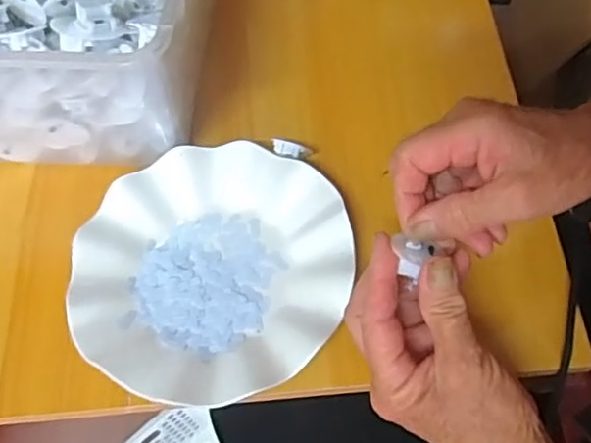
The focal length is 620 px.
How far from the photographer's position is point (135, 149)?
46.1 centimetres

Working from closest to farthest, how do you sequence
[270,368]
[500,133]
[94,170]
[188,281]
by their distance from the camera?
[500,133] → [270,368] → [188,281] → [94,170]

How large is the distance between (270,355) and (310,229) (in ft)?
0.297

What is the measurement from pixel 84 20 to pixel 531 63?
1.478ft

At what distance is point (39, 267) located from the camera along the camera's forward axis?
469 mm

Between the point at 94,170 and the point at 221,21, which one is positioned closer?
the point at 94,170

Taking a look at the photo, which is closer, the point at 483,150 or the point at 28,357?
the point at 483,150

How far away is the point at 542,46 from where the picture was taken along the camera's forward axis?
2.082 ft

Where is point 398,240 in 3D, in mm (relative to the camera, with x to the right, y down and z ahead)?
(57, 11, 344)

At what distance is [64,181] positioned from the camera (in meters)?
0.494

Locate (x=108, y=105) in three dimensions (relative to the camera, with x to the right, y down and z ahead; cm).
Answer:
(-11.8, -7.4, 40.3)

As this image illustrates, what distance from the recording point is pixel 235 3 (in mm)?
588

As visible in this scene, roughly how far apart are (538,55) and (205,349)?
46.1cm

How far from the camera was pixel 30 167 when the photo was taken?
1.620 feet

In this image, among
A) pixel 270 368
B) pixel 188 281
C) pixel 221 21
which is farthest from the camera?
pixel 221 21

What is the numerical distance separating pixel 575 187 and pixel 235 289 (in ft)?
0.736

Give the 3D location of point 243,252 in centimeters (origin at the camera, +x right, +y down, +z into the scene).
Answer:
(-3.6, 2.2, 43.9)

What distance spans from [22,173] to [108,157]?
7.6 centimetres

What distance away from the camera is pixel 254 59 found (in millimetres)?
596

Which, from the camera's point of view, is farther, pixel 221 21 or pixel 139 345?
pixel 221 21

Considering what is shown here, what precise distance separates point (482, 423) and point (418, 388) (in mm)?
36

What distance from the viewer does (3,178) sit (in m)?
0.495

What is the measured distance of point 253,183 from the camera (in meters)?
0.458
